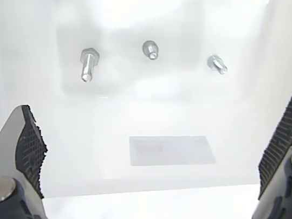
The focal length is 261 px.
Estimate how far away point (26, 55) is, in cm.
20.5
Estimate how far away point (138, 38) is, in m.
0.213
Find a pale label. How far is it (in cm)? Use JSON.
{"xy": [168, 149], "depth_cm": 18.8}
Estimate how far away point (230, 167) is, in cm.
18.5
